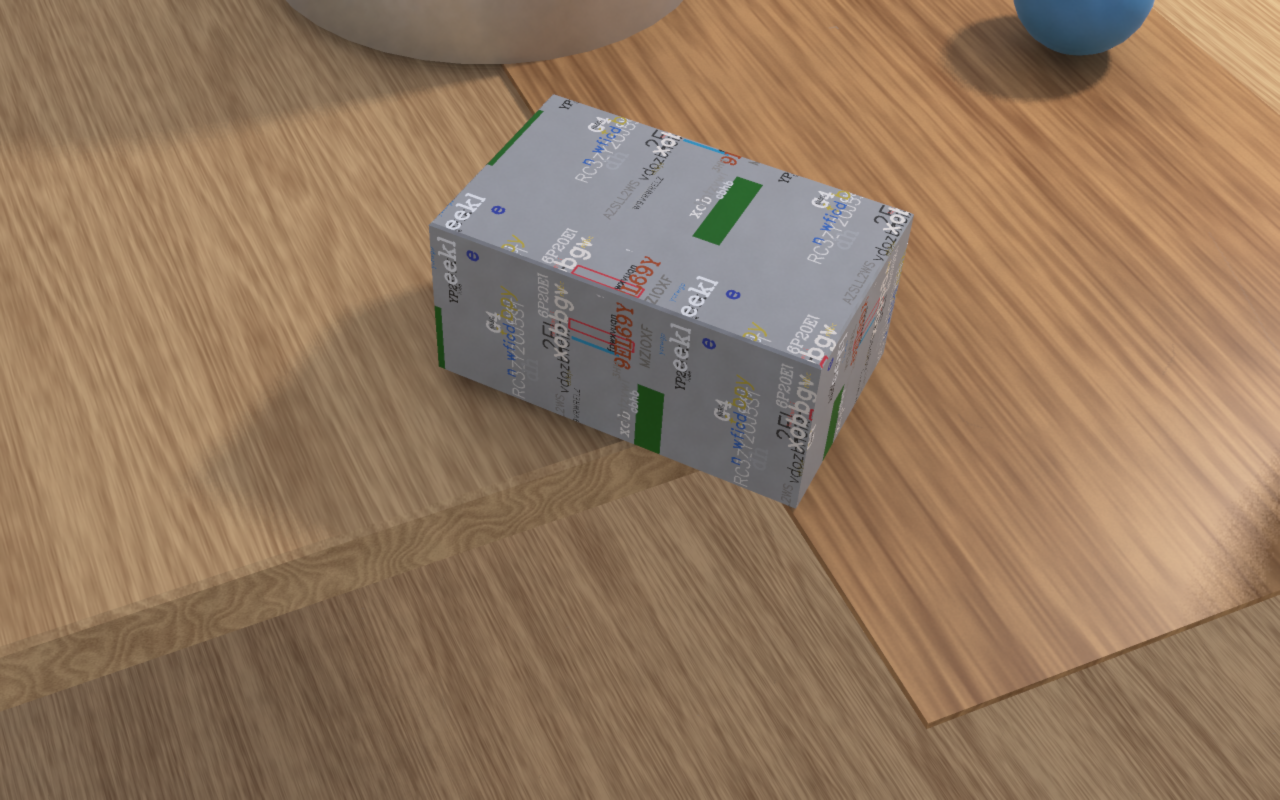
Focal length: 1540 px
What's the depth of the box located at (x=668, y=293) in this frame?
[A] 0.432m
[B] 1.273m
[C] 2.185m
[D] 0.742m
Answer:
[A] 0.432m
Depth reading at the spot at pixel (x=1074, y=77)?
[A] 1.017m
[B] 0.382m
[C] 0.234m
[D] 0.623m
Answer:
[D] 0.623m
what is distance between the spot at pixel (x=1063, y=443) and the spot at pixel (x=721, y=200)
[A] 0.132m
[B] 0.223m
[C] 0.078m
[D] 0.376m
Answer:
[A] 0.132m
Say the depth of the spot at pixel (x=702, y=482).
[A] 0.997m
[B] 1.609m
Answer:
[B] 1.609m
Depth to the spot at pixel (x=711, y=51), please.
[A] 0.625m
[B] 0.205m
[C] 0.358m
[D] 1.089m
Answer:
[A] 0.625m
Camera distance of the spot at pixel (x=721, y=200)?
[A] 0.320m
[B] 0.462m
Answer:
[B] 0.462m
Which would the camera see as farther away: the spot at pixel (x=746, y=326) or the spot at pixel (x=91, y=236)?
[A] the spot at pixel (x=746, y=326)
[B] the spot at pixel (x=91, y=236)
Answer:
[B] the spot at pixel (x=91, y=236)
